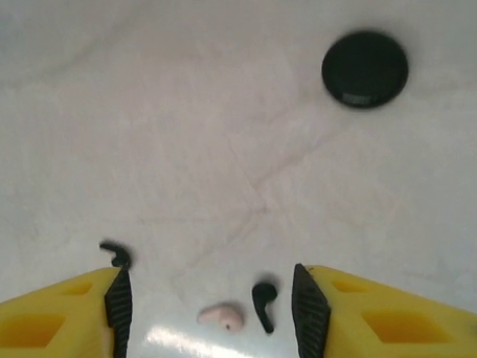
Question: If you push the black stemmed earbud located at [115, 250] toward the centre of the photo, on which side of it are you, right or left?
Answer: left

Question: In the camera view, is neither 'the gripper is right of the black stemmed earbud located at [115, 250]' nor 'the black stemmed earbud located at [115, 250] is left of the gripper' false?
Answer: yes

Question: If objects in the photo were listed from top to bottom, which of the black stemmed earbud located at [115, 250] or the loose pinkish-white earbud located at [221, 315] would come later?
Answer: the loose pinkish-white earbud

